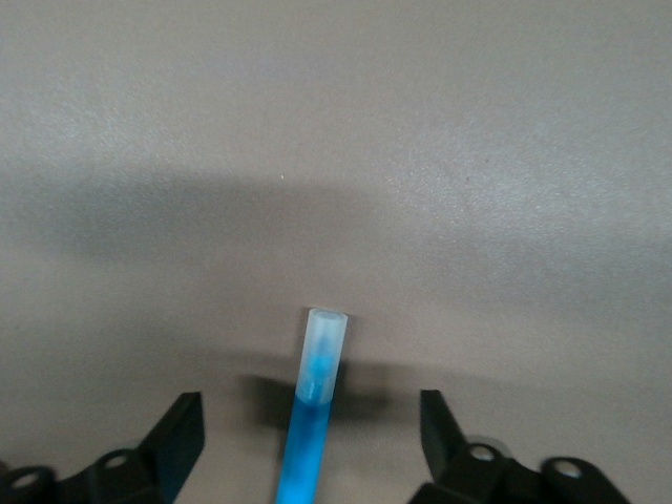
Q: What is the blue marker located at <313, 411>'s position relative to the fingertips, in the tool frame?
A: To land the fingertips on the blue marker located at <313, 411>, translate the gripper 0.001 m to the right, 0.001 m down and 0.005 m back.
